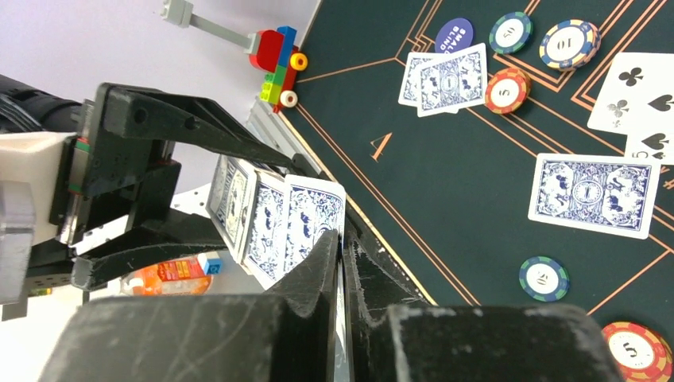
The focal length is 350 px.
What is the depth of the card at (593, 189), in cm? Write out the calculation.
Actual span ≈ 6.3 cm
Edges: (588, 229), (599, 156)
Span in the image = sqrt((599 - 588)^2 + (229 - 156)^2) = 74 px
Depth = focal length * actual span / span in the image = 350 * 6.3 / 74 = 29.8 cm
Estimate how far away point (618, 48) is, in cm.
28.2
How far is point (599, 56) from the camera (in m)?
0.292
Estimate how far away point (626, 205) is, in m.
0.275
